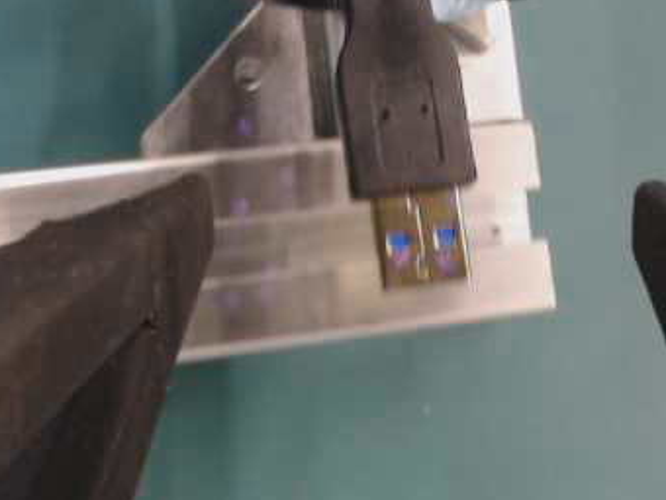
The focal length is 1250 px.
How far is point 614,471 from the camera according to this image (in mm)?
228

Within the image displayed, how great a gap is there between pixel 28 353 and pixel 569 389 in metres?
0.14

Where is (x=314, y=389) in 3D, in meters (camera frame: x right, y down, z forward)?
(-0.003, 0.024, 0.221)

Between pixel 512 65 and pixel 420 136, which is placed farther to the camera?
pixel 512 65

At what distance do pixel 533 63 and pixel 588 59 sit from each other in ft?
0.04

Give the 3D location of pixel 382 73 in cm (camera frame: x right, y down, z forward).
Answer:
(0.7, -2.4, 16.6)

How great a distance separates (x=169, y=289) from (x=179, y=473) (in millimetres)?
80

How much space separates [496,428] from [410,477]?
0.70 inches

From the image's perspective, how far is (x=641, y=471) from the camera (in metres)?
0.23

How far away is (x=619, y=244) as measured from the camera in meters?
0.23

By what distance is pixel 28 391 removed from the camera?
10.2 centimetres

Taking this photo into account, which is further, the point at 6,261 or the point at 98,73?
the point at 98,73

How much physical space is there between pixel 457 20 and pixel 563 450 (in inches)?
3.28

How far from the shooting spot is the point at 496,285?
19.5 cm

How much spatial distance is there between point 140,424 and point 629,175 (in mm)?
123

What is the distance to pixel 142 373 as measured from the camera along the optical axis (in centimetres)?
14.2

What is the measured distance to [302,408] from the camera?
0.22 metres

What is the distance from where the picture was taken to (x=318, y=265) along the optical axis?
193 millimetres

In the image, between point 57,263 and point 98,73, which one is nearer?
point 57,263

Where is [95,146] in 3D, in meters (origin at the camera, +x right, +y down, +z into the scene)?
(-0.041, -0.018, 0.218)

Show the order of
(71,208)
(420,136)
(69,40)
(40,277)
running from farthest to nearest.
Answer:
(69,40), (71,208), (420,136), (40,277)

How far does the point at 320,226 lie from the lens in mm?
193

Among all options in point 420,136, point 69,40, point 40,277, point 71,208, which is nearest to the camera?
point 40,277
